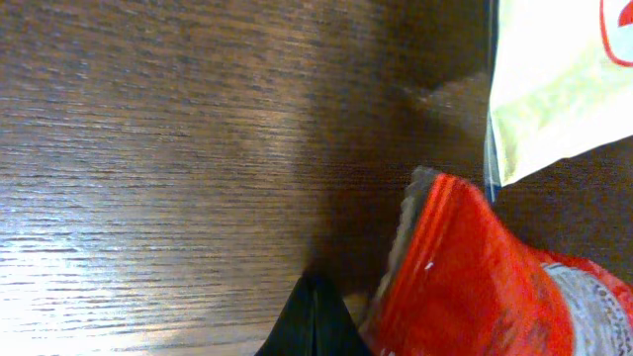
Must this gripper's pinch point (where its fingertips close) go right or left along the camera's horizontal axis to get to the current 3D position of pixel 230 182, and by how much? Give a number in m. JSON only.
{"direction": "left", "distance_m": 0.021}

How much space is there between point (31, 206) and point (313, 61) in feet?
0.240

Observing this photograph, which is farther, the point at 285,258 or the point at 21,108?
the point at 285,258

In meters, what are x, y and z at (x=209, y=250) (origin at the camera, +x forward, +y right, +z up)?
(0.086, -0.029, -0.019)

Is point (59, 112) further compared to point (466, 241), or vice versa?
point (466, 241)

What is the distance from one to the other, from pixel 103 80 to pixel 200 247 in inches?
1.79

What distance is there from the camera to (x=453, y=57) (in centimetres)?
8.0

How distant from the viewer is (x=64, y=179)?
73 mm

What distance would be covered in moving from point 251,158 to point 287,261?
3.2 centimetres

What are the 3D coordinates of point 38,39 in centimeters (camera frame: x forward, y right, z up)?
(6.3, -5.5, 2.8)

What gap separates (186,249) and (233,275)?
15mm

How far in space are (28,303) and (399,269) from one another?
0.101 meters

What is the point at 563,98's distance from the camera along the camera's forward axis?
0.075 meters

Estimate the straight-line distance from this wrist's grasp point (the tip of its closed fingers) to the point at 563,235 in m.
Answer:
0.088

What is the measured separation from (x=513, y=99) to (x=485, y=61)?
1.3 centimetres

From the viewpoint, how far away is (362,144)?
0.084m

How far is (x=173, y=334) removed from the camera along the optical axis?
9.4 cm

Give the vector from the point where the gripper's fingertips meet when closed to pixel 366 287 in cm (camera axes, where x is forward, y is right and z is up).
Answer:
(0.6, 1.6, 0.0)

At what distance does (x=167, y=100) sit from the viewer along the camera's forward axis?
7.1 centimetres

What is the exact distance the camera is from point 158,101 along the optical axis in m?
0.071

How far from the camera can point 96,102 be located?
0.069 m

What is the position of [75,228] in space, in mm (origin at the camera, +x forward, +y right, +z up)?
(77, -59, -12)

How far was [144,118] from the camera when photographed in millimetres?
72
